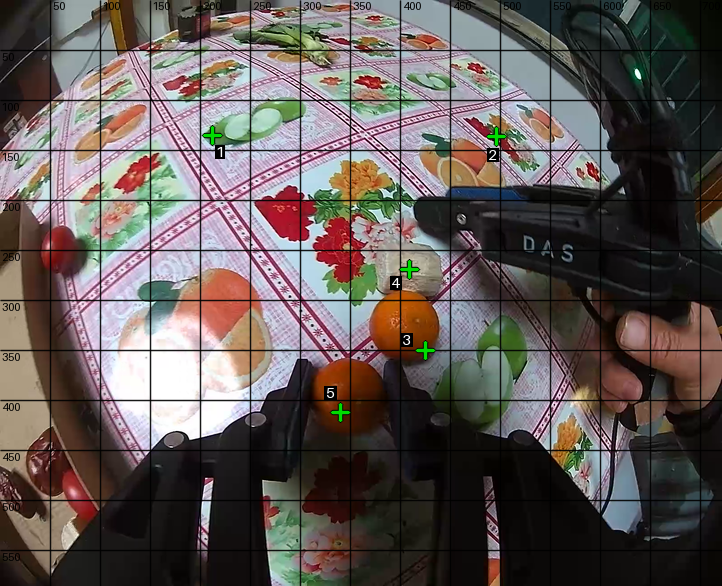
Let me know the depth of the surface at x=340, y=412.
10.2 cm.
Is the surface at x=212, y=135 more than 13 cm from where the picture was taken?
Yes.
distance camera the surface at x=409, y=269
13.2 cm.
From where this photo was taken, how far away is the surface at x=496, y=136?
24.6 cm.
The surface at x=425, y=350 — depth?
12.7 cm.
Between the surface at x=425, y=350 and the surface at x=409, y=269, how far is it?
4.0 cm.
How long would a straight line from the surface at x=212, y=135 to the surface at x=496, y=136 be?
29.1 cm.
